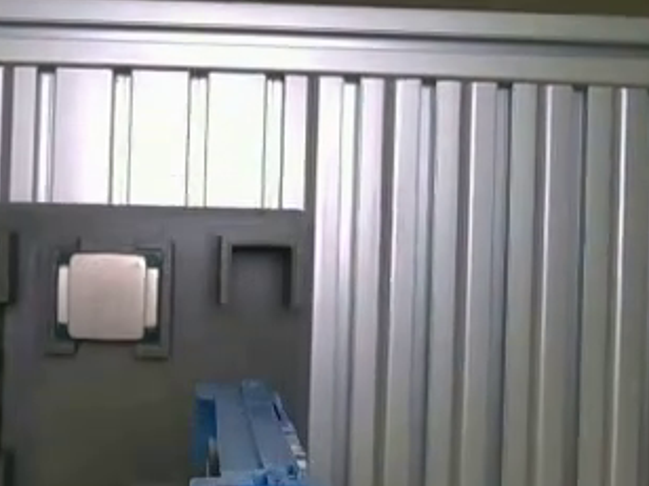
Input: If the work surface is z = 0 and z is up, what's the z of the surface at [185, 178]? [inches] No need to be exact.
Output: ~0 in.
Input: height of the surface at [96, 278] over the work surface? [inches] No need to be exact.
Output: ~1 in.
